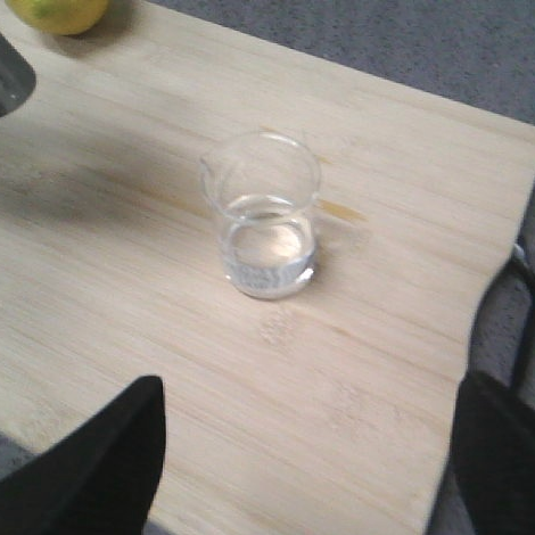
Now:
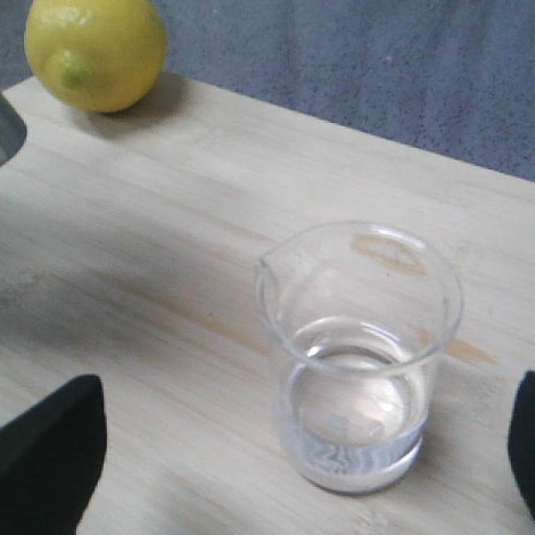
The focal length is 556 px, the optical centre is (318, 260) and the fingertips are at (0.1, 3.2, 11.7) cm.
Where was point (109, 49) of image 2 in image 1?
out of view
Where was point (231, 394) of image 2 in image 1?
[192, 246]
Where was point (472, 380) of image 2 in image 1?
[350, 232]
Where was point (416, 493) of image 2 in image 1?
[309, 297]
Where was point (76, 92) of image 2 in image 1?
[46, 21]
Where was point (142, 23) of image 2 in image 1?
out of view
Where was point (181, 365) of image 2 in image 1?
[157, 230]
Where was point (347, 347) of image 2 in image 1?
[263, 213]
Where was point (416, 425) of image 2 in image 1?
[305, 254]
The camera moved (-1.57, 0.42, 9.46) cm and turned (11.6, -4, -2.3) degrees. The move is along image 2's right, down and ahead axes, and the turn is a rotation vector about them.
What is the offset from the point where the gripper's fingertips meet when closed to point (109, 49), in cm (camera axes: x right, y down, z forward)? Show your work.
Match in image 1: out of view, so can't triangulate
Estimated depth: about 27.2 cm
Right of the camera: about -10.1 cm
Down from the camera: about -10.2 cm
From the fingertips = (right, down, depth) - fingertips = (-10.1, -10.2, 27.2) - (0.1, 3.2, 11.7) = (-10.2, -13.4, 15.5) cm
Is that point where the fingertips would close? no
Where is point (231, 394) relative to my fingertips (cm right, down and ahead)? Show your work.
Match in image 1: (192, 246)
Lens distortion: small
Corrected for the turn = (192, 246) rotated by (-11.6, 4, 2.3) degrees = (229, 355)
Parallax in y = 355 - 394 = -39 px
Pixels from centre = 355 - 260 = 95 px
Depth = (focal length * move down - pixels from centre * move ahead) / parallax = (556 * 0.42 - 95 * 9.46) / (-39) = (233.52 - 898.7) / (-39) = -665.18 / (-39) = 17.1 cm
Right of the camera = (x - centre x) * depth / focal length = (231 - 318) * 17.1 / 556 = -2.7 cm
Down from the camera = (y - centre y) * depth / focal length = (394 - 260) * 17.1 / 556 = 4.1 cm
From the fingertips = (right, down, depth) - fingertips = (-2.7, 4.1, 17.1) - (0.1, 3.2, 11.7) = (-2.8, 0.9, 5.4) cm
Is that point where the fingertips would close? no
